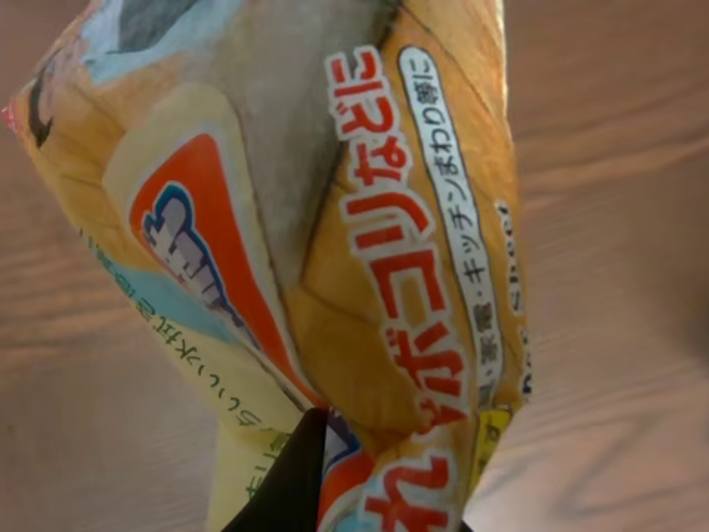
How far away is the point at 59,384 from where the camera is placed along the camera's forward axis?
12.01 inches

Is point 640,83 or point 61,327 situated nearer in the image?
point 61,327

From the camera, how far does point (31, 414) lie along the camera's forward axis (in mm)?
303

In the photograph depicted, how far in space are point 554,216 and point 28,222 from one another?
358 millimetres

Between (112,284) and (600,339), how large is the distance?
346 mm

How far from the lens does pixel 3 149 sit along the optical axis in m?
0.30

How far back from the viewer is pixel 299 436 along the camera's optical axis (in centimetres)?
8.1

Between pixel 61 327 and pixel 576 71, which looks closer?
pixel 61 327

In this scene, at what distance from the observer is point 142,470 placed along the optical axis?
314mm

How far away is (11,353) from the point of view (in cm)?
30.0

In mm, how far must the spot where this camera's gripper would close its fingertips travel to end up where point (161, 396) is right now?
258

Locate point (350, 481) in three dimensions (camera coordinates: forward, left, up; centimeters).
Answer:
(7.1, 0.1, -3.2)

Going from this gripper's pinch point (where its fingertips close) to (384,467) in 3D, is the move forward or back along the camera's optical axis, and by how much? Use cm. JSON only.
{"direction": "back", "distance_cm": 2.5}

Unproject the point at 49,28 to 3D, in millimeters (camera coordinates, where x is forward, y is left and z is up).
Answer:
(300, 196, 152)

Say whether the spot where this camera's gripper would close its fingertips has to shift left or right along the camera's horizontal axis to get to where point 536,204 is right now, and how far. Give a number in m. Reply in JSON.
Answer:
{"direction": "right", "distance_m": 0.135}

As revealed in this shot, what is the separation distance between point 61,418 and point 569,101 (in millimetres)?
414

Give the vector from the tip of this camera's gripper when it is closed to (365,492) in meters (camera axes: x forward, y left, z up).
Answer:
(-0.029, -0.005, 0.003)

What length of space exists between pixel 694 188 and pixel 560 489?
9.79 inches

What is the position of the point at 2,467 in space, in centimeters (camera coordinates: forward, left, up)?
(30.1, 22.8, -13.1)

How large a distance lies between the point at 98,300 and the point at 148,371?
2.23 inches

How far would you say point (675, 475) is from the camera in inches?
14.56

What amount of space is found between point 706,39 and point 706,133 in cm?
7.1

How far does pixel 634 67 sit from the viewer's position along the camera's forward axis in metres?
0.36

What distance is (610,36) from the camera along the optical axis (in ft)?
1.17
